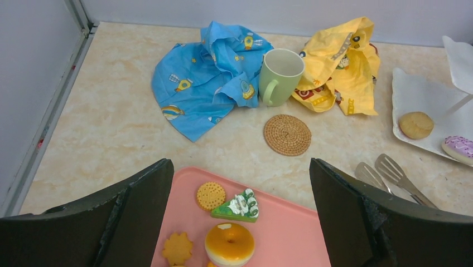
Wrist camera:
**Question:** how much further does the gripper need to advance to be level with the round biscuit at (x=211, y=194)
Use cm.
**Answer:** 9.6

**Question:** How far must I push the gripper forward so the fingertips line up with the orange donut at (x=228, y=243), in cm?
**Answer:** 1.3

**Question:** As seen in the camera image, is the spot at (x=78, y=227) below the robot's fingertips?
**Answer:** yes

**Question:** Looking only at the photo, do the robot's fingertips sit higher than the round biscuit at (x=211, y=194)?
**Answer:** yes

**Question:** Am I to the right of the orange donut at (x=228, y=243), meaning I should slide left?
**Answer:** yes

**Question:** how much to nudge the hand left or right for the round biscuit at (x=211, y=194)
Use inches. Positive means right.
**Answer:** -1.9

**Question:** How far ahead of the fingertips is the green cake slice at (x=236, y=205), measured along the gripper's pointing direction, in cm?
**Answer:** 6.9

